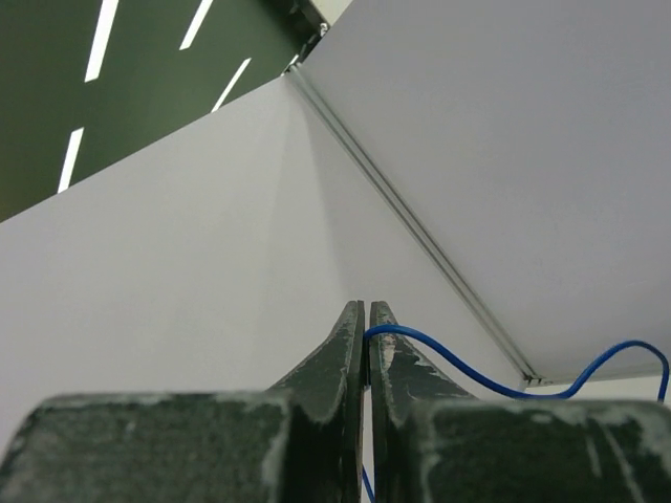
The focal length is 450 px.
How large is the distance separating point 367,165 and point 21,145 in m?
2.47

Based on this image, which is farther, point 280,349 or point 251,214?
point 251,214

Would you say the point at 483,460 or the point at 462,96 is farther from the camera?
the point at 462,96

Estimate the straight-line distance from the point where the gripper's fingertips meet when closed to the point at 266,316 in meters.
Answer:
0.68

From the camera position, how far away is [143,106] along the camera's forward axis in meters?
3.08

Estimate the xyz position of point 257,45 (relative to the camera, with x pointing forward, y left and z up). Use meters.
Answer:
(3.514, 0.590, 1.573)

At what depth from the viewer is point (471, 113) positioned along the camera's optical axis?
2.768 feet

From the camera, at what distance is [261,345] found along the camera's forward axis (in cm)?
78.3

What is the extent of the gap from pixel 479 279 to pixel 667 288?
384mm

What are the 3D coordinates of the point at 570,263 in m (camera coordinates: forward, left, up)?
(0.894, -0.485, -0.025)

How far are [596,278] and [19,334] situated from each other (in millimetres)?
972

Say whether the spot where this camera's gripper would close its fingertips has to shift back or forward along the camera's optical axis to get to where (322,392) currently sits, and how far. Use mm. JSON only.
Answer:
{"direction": "back", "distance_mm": 71}

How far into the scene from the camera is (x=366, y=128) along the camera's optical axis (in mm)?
1006

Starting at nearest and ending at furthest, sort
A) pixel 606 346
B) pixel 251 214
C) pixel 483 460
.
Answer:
pixel 483 460, pixel 251 214, pixel 606 346

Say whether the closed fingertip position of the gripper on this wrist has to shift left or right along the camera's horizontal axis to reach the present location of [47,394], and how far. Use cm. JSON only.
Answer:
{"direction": "left", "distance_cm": 37.5}

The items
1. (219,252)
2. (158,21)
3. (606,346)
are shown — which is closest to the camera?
(219,252)

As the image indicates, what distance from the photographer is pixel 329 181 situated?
98.1 centimetres

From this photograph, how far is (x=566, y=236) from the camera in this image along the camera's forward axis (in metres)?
0.87

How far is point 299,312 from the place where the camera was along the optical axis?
84.3cm

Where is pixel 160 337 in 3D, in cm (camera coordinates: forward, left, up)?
(70.1, 26.0, -13.0)

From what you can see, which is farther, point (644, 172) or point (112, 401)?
point (644, 172)

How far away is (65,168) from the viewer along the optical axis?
2894mm

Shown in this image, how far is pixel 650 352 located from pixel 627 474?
1093 mm

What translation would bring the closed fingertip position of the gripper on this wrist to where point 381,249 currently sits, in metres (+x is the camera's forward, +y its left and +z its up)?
(0.854, -0.092, 0.022)

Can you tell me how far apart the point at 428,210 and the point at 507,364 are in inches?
17.86

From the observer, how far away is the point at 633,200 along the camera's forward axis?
75.3cm

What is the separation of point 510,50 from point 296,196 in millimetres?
473
